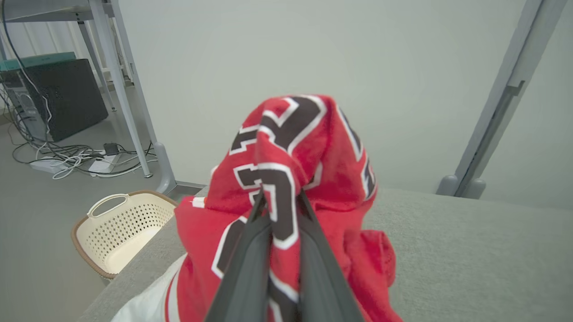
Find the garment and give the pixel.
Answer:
(309,152)

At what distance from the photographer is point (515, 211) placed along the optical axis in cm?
29.9

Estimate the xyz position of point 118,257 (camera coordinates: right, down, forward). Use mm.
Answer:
(-508, 293, 642)

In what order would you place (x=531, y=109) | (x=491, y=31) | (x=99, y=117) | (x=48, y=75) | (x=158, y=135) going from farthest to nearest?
(x=99, y=117), (x=48, y=75), (x=158, y=135), (x=531, y=109), (x=491, y=31)

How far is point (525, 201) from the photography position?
59.2cm

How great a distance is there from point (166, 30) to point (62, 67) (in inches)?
58.62

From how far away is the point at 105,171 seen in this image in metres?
1.09

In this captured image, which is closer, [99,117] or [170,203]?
[170,203]

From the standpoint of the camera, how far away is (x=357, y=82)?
566mm

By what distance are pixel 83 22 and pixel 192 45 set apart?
6.057 ft

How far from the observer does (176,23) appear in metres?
0.60

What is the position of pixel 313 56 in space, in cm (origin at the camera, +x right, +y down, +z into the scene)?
(6.8, -26.2, 56.2)

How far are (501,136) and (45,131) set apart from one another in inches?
88.16

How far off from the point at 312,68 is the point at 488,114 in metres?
0.45

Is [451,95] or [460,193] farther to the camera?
[460,193]

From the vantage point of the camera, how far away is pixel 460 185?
0.64 m

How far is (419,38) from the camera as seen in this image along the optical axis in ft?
1.62

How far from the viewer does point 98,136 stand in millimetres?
1546
